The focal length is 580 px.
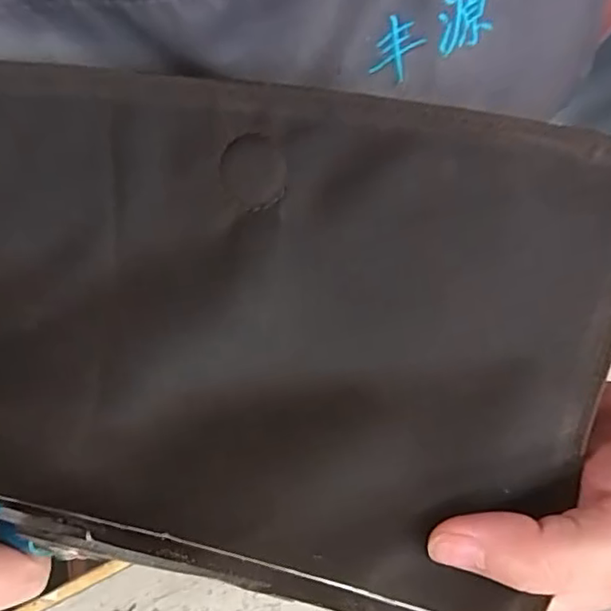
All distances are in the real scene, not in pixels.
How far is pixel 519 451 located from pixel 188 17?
0.526ft

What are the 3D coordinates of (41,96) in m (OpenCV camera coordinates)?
(-0.080, -0.060, 0.189)

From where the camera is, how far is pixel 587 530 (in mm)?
147

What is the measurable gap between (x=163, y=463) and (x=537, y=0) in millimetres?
185

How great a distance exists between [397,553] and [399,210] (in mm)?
101

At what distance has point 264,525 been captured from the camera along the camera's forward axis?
161 millimetres

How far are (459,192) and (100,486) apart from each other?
139 mm

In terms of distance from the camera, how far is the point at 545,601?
0.501 ft

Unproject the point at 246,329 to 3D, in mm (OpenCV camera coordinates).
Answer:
(-19, 10, 188)

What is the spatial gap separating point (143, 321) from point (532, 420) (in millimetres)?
127

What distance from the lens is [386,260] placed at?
0.18 meters

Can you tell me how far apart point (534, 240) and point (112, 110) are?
13.0cm

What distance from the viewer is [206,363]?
0.19 m

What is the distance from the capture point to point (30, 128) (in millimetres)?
193

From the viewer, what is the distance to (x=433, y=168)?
0.18m

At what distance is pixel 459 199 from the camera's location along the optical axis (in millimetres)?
178

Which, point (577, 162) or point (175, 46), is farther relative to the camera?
point (175, 46)

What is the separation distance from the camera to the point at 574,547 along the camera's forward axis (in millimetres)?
144

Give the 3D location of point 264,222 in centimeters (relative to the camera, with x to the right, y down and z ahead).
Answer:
(-1.3, -2.3, 19.1)

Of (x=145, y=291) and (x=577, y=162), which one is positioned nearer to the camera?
(x=577, y=162)
